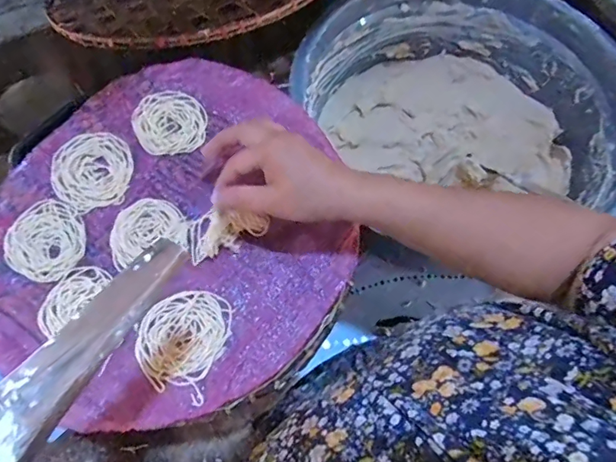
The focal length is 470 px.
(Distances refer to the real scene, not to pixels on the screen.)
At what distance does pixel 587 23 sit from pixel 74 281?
0.675m

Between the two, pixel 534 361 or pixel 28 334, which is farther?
pixel 28 334

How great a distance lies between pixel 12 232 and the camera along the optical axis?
1.403ft

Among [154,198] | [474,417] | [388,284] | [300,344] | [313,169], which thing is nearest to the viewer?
[474,417]

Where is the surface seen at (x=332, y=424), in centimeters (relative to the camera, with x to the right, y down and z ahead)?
(1.6, 13.1, 31.9)

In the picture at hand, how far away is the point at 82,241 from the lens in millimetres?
432

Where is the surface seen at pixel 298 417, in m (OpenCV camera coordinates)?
(-0.008, 0.137, 0.347)

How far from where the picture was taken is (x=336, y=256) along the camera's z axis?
1.433 feet

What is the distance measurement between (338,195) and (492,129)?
417mm

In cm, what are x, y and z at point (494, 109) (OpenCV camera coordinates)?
(27.0, -17.7, 70.3)

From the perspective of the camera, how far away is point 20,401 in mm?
196

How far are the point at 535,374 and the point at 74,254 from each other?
38.2 centimetres

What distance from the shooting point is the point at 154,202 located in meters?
0.450

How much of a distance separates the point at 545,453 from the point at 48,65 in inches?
29.07

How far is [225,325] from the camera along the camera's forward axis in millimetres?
412

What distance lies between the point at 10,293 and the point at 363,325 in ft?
1.354

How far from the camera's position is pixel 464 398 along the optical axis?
0.284 metres

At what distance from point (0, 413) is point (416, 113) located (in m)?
0.626

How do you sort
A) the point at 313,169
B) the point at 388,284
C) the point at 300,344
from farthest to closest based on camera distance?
the point at 388,284 > the point at 300,344 > the point at 313,169

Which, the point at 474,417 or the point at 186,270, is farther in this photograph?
the point at 186,270

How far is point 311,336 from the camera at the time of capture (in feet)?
1.351

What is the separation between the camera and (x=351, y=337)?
2.045 feet

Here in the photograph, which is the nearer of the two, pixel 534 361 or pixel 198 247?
pixel 534 361
